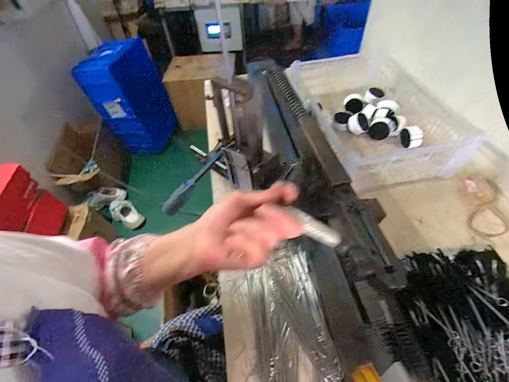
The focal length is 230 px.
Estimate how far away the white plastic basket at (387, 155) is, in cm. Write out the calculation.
Edge pixels: (286, 69), (486, 139)
Actual size ≈ 53.4 cm
Size in pixels = √((486 - 286)² + (139 - 69)²) = 212 px
Distance = focal length · actual size / size in pixels = 230 · 53.4 / 212 = 57.9 cm
